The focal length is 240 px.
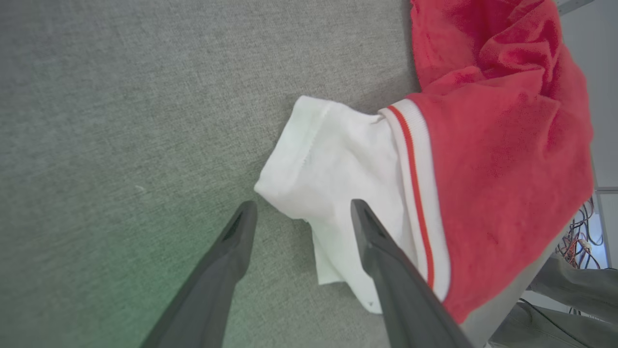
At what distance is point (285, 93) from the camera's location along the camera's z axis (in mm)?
130

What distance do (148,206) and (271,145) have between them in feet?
0.204

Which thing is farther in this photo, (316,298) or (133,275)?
(316,298)

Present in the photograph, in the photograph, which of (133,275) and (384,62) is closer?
(133,275)

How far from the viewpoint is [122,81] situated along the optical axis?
0.103 meters

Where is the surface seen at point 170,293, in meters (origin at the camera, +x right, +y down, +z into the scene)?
(-0.061, 0.057, 0.104)

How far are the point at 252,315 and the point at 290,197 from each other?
6.4 centimetres

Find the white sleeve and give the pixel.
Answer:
(337, 164)

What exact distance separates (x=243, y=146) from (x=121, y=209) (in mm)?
58

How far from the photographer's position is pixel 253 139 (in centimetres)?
12.2

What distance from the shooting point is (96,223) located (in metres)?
0.095

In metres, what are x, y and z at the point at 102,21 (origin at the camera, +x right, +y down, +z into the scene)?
(-0.093, -0.066, 0.102)

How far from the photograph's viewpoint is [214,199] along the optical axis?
0.113 meters

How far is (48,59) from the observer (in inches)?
3.66

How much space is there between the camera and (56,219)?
0.090 meters

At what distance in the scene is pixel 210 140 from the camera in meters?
0.114

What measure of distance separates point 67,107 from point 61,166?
0.025m
